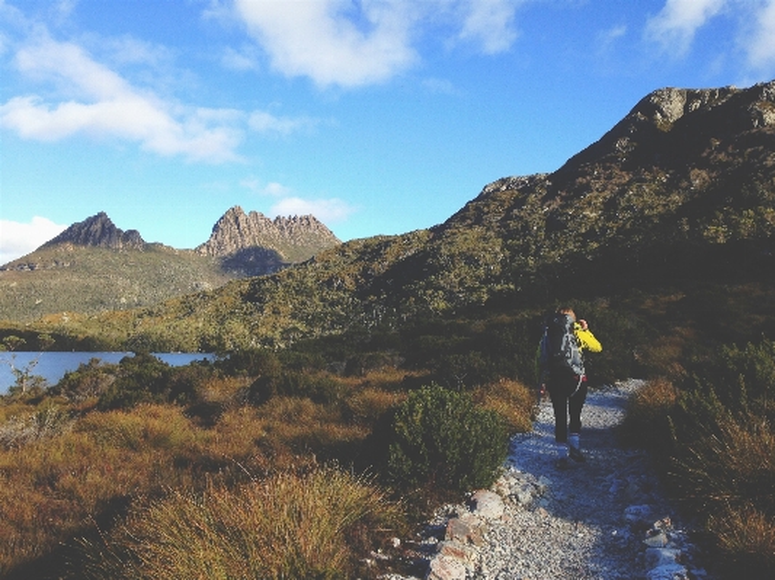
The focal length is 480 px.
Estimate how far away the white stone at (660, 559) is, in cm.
393.6
